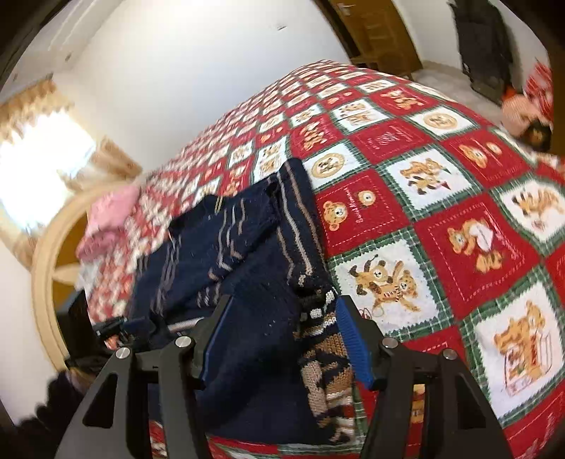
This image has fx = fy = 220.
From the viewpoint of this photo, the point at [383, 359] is 0.07m away.
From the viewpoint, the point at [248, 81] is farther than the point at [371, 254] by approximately 1.51m.
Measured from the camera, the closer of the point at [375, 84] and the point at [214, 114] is the point at [375, 84].
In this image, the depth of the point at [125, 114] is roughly 1.53m.
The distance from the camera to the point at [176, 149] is 1.98m.
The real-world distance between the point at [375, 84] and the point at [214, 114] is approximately 1.97m.
